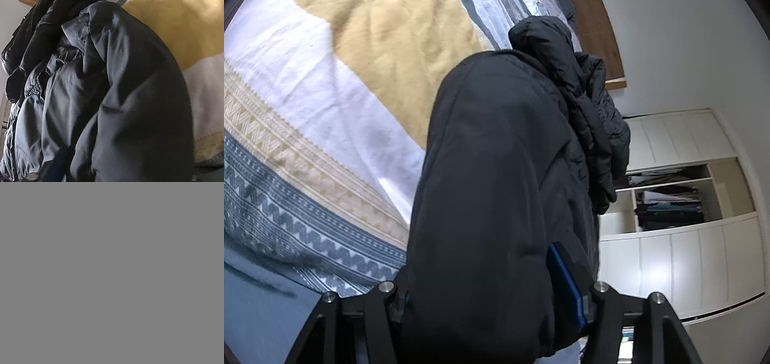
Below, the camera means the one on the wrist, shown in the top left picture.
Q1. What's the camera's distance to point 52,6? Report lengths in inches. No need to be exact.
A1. 10 inches.

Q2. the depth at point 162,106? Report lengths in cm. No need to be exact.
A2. Approximately 7 centimeters.

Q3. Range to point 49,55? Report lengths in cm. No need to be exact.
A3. Maybe 26 centimeters.

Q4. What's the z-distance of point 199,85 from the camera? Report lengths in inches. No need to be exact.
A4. Roughly 4 inches from the viewpoint.

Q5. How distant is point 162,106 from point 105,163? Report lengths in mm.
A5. That's roughly 38 millimeters.

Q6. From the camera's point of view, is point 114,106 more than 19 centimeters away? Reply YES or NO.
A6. NO.

